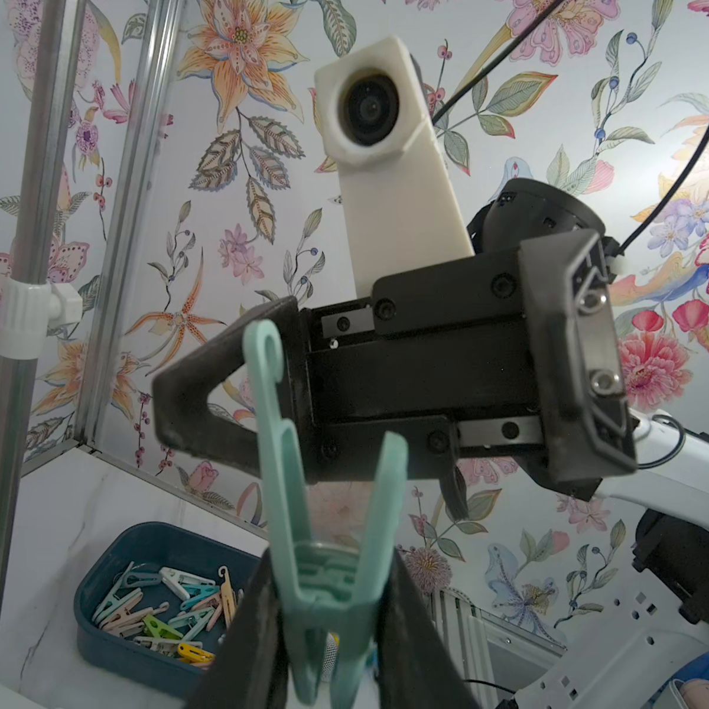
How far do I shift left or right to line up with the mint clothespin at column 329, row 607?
1 mm left
